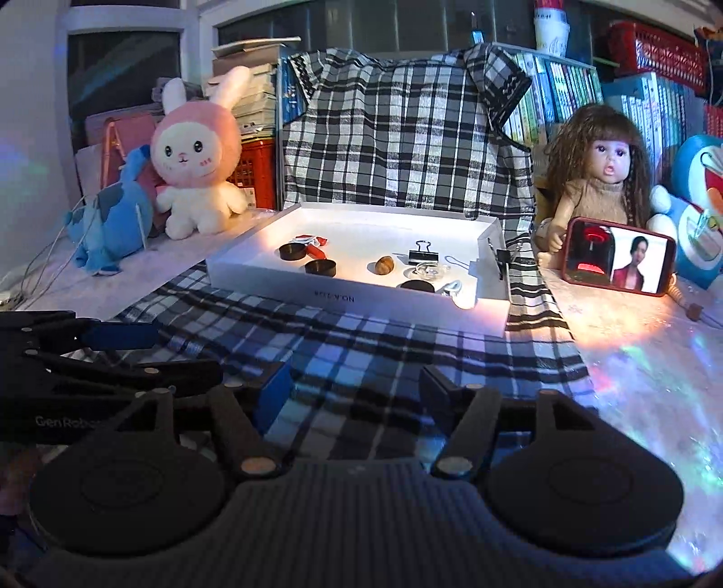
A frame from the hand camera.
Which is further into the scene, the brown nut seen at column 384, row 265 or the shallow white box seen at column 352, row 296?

brown nut

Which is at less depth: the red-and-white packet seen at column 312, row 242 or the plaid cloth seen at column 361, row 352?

plaid cloth

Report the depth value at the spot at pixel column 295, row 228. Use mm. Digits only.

492

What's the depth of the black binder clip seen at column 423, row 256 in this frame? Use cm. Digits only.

37.3

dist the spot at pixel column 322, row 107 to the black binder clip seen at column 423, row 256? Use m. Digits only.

0.313

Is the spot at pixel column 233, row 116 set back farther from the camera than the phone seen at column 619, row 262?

yes

